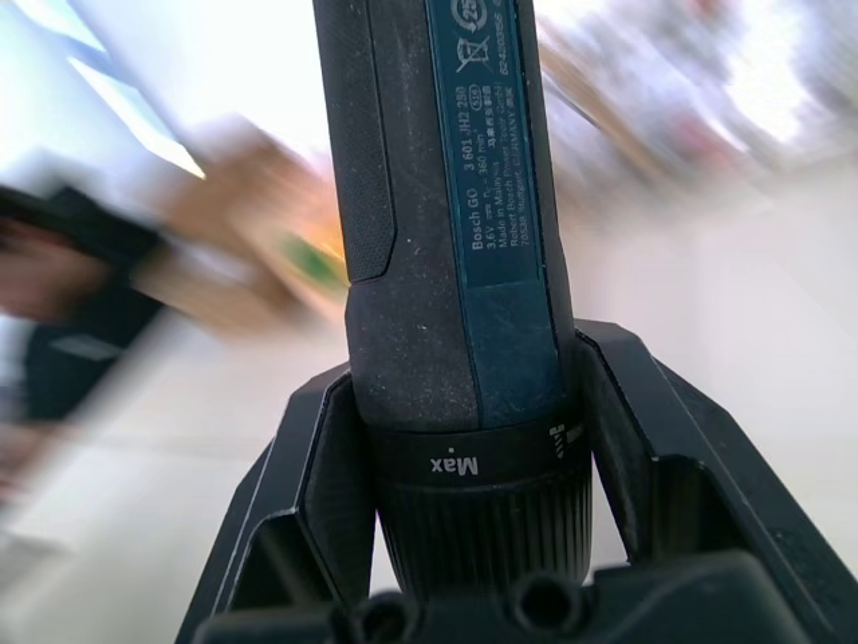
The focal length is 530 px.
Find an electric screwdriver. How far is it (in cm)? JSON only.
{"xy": [460, 328], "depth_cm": 7.1}
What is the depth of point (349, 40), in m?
0.072
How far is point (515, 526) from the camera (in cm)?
7.5
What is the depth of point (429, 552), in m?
0.077
